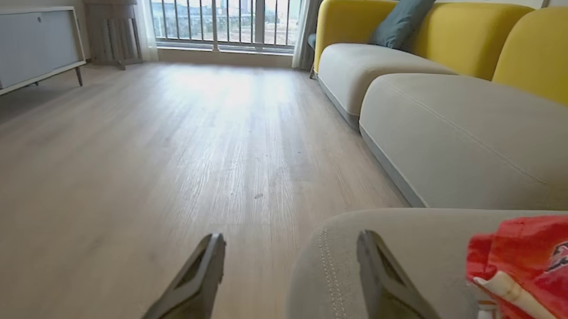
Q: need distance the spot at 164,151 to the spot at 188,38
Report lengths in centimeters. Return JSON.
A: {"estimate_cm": 261}
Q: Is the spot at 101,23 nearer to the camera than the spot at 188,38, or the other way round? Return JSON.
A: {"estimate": "spot at 101,23"}
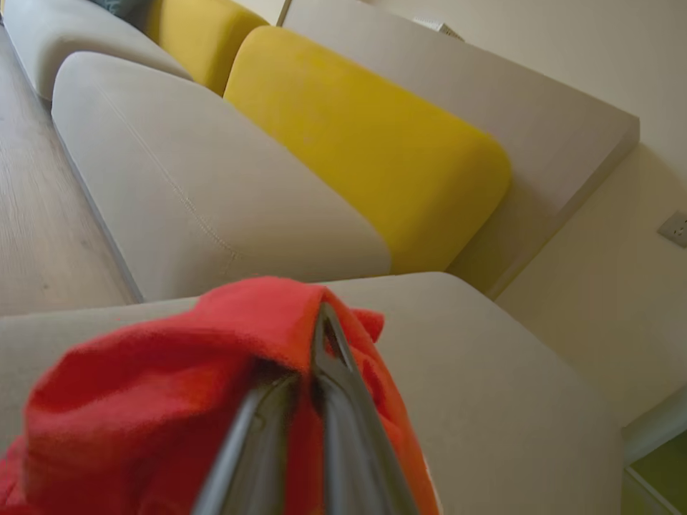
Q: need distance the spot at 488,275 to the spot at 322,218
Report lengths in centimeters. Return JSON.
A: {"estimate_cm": 58}
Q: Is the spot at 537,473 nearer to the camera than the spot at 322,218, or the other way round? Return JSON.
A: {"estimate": "spot at 537,473"}
